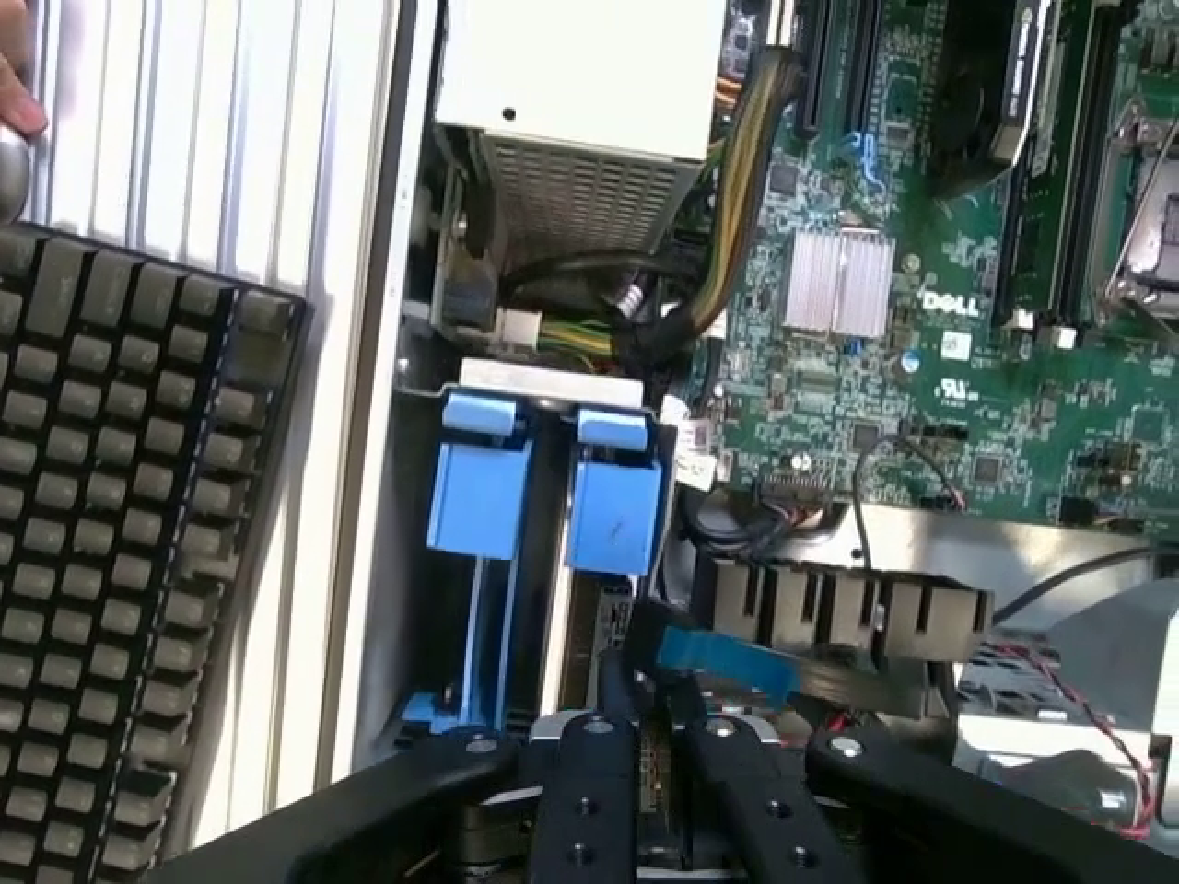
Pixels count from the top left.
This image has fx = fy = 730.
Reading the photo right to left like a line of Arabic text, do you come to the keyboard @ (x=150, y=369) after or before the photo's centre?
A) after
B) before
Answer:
A)
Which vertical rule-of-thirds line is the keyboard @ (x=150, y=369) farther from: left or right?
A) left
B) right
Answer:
B)
